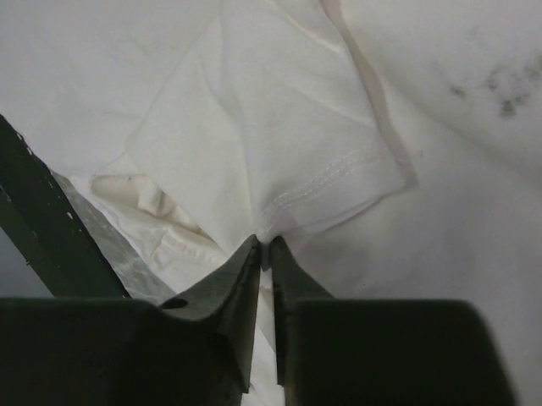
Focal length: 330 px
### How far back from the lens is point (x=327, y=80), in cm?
The camera is 11.4 centimetres from point (x=327, y=80).

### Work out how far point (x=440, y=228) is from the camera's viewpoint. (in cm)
Close to 12.9 centimetres.

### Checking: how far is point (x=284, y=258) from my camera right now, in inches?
It's 4.4 inches away.

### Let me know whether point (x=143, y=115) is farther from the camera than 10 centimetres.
Yep

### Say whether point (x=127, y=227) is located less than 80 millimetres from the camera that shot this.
Nope

